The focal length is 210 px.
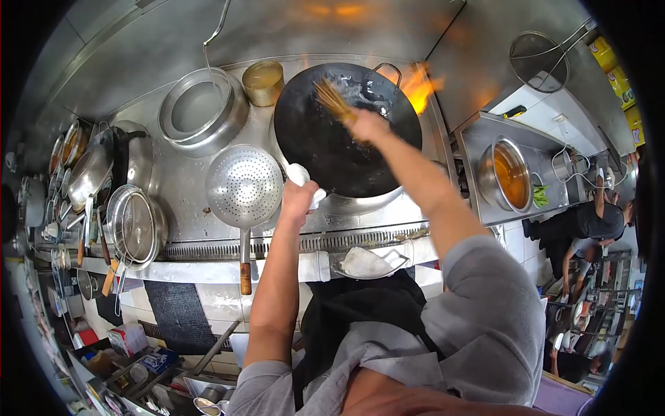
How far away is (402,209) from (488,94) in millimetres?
946

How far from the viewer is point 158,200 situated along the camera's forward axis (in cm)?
68.2

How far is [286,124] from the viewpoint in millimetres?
547

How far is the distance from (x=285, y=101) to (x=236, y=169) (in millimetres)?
274

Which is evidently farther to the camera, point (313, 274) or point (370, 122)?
point (313, 274)

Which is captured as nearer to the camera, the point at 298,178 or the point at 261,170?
the point at 298,178

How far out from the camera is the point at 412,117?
0.590m

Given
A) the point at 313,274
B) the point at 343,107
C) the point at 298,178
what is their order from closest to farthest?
the point at 298,178, the point at 343,107, the point at 313,274

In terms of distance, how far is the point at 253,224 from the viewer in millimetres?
628

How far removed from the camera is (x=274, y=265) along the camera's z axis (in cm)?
38.1

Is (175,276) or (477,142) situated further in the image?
(477,142)

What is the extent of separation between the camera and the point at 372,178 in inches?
23.76

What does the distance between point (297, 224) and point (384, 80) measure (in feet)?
1.829

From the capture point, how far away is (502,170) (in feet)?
1.974

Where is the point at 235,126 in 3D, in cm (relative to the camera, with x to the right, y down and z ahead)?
(-34.2, -31.0, 68.6)

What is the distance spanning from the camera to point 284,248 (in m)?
0.395

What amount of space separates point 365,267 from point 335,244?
145 millimetres

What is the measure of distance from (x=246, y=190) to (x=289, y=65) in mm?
596

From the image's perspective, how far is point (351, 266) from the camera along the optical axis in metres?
0.603

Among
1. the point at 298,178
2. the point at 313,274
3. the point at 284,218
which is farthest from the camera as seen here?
the point at 313,274

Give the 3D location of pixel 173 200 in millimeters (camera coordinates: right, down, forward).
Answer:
(-618, -40, 684)

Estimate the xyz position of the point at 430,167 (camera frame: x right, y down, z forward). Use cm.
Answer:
(20.1, -8.6, 37.7)

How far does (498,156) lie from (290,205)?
2.666ft
